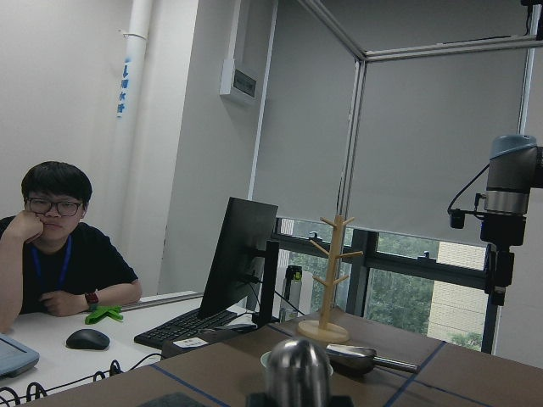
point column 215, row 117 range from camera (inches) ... 104.8
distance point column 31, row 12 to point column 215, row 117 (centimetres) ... 116.8
